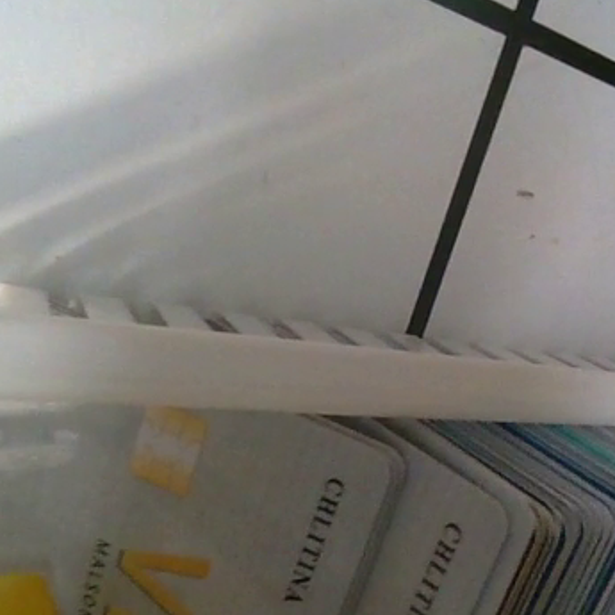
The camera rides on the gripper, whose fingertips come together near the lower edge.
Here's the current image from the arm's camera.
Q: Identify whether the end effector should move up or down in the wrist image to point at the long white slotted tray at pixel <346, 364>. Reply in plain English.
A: The gripper should go up.
